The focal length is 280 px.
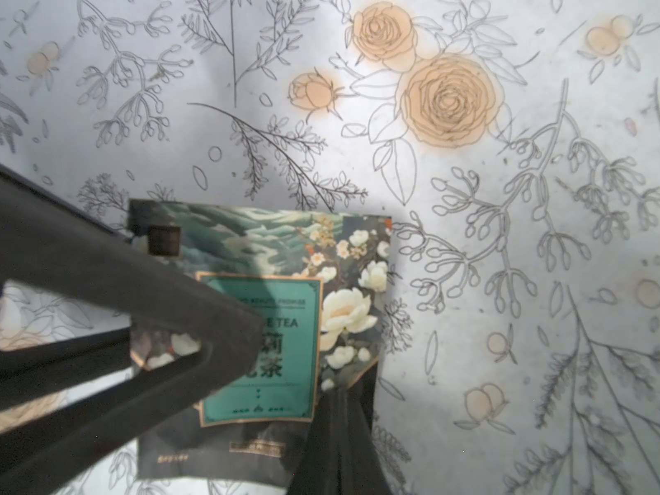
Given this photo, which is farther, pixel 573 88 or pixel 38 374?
pixel 573 88

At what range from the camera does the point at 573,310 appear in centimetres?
9.5

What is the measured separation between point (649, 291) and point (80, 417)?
6.54 inches

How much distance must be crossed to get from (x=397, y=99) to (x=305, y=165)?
1.81 inches

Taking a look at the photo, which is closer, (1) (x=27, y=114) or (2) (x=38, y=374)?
(2) (x=38, y=374)

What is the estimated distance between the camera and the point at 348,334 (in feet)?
0.306

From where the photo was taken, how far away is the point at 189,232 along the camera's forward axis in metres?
0.091

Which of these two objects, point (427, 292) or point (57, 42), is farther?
point (57, 42)

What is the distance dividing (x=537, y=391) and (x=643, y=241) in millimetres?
63

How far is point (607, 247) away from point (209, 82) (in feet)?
0.559

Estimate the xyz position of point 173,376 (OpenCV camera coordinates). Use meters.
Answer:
(-0.037, 0.029, 0.067)

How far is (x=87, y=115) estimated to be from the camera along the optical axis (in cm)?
12.9

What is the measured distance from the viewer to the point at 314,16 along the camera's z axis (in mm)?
124

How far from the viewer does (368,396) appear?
3.74 inches

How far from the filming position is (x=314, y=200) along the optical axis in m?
0.112

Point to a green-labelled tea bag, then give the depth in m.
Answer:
(279,364), 0.093 m

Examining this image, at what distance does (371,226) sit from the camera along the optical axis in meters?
0.093

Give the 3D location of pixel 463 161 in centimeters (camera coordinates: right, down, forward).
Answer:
(5.2, -3.1, 10.7)
